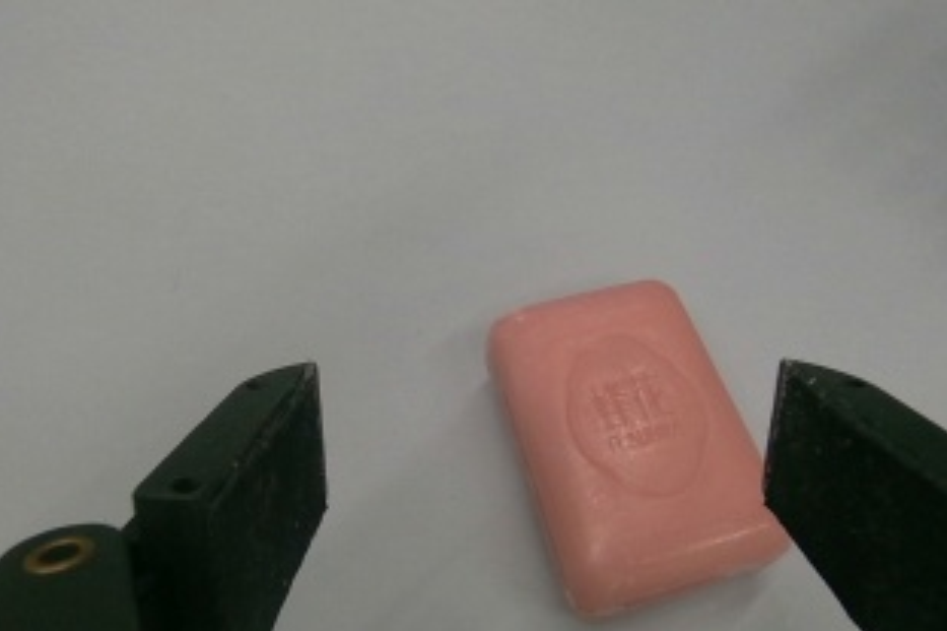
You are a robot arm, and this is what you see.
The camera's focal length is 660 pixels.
12 centimeters wide hole, the soap bar located at (640, 455) pass or not
Yep
Report the longest visible dimension of the soap bar located at (640, 455). In cm, please. Reply in plain English.
Roughly 7.5 centimeters.
Along the viewing direction, how far away is the soap bar located at (640, 455)? In cm, please. Reply in plain English.
15.0 centimeters or so.
